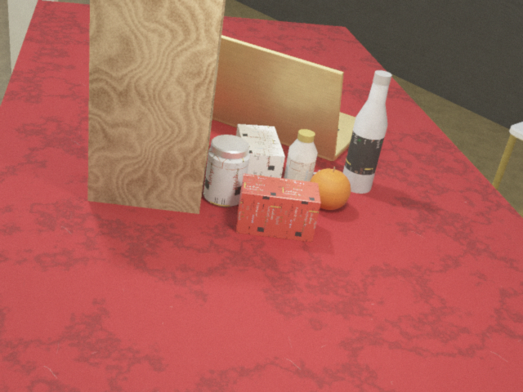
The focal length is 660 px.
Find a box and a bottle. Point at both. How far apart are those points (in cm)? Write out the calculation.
Box: pixel (262, 150), depth: about 121.6 cm
Bottle: pixel (368, 136), depth: about 121.0 cm
Difference in the image plane: about 19.4 cm
Depth difference = 121.6 - 121.0 = 0.6 cm
Total distance = sqrt(difference in the image plane^2 + depth difference^2) = sqrt(19.4^2 + 0.6^2) = 19.4 cm
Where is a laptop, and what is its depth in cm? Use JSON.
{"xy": [281, 96], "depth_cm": 131.7}
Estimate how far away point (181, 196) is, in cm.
111.0
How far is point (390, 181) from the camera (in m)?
1.330
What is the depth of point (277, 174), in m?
1.228
